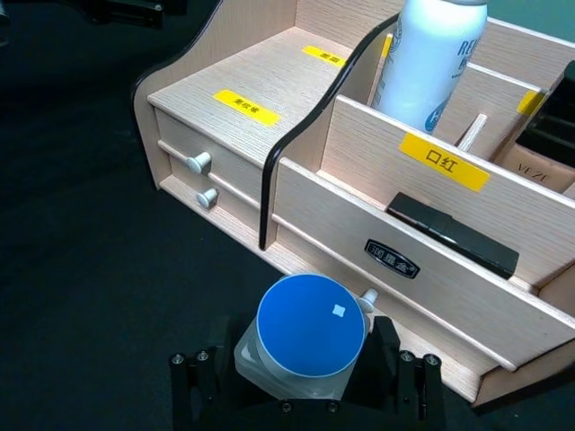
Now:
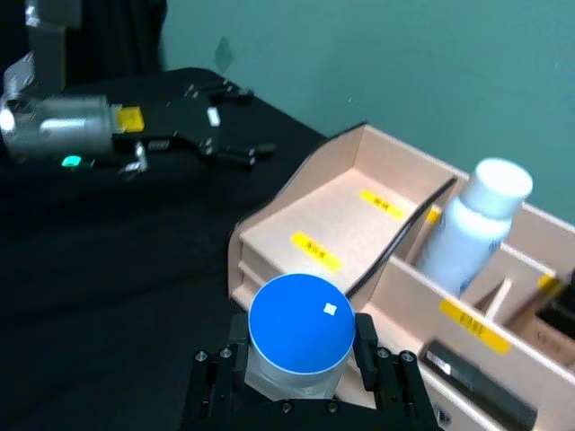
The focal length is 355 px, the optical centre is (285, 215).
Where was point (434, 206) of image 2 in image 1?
[390, 33]
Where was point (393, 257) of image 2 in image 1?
[341, 96]
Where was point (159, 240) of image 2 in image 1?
[67, 137]
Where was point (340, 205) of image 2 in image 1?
[279, 61]
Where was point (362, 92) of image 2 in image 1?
out of view
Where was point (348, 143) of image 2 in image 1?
out of view
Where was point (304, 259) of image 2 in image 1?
[231, 115]
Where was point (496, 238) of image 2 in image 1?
[468, 34]
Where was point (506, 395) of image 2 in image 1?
[483, 240]
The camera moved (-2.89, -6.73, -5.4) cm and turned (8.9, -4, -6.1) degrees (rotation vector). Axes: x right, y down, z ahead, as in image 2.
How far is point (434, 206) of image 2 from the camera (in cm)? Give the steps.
Match in image 1: (390, 33)
Lens distortion: small
Corrected for the turn = (390, 33) rotated by (-8.9, 4, 6.1) degrees = (425, 107)
Shift in y = 107 - 206 = -99 px
Pixels from centre = 107 - 215 = -108 px
Depth = (focal length * move down - pixels from centre * move ahead) / shift = (355 * (-6.73) - (-108) * (-5.4)) / (-99) = (-2389.15 - 583.2) / (-99) = -2972.35 / (-99) = 30.0 cm
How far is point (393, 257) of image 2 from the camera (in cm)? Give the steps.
Match in image 1: (341, 96)
Lens distortion: small
Corrected for the turn = (341, 96) rotated by (-8.9, 4, 6.1) degrees = (373, 161)
Shift in y = 161 - 257 = -96 px
Pixels from centre = 161 - 215 = -54 px
Depth = (focal length * move down - pixels from centre * move ahead) / shift = (355 * (-6.73) - (-54) * (-5.4)) / (-96) = (-2389.15 - 291.6) / (-96) = -2680.75 / (-96) = 27.9 cm
